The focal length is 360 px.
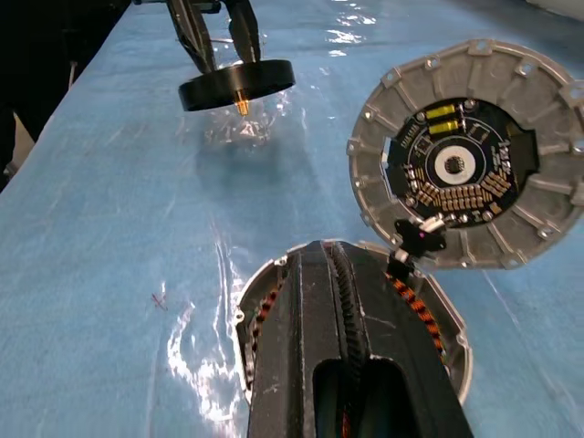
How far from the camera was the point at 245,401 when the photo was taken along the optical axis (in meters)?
0.159

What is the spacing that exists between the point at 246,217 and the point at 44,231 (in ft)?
0.440

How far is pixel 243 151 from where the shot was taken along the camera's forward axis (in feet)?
0.975

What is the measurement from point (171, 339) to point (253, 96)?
0.166 meters

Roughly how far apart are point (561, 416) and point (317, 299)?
0.154 meters

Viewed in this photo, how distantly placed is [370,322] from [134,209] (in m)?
0.222

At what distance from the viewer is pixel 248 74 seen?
22.6 centimetres

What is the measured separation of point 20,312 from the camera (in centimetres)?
19.2

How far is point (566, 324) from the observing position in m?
0.184

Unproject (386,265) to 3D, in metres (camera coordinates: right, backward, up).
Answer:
(0.048, -0.175, -0.022)

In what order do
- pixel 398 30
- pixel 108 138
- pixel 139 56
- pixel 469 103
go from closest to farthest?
pixel 469 103 < pixel 108 138 < pixel 139 56 < pixel 398 30

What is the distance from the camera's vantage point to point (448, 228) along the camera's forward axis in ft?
0.513

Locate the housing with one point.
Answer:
(437, 332)

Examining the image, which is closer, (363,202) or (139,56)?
(363,202)

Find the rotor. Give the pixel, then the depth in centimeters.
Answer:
(237, 84), 22.5 centimeters

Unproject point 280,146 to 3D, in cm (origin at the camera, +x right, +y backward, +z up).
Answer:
(-0.6, -30.1, 6.2)

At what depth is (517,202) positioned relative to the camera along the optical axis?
5.43 inches

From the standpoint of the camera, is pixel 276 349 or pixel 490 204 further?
pixel 490 204

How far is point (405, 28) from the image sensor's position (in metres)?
0.504
